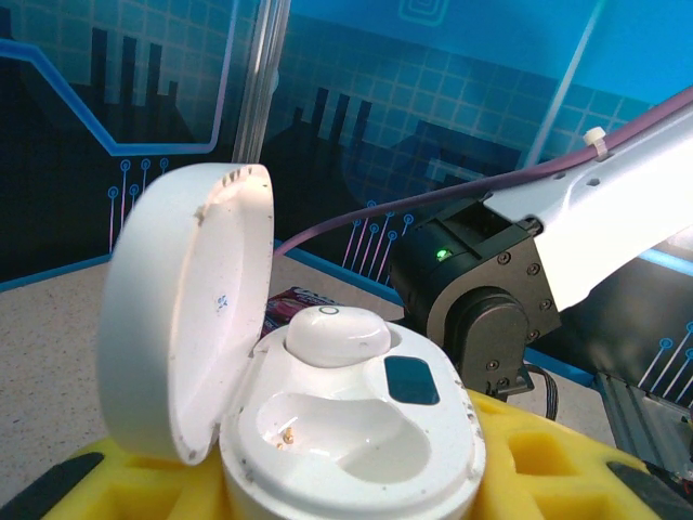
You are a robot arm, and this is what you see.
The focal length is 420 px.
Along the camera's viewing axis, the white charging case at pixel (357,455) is 59 millimeters out.
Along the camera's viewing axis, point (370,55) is 710 millimeters out.
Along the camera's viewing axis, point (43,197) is 520 millimeters out.
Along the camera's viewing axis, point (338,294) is 699 millimeters out.
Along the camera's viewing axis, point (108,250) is 641 millimeters out.
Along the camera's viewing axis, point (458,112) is 679 millimeters out.
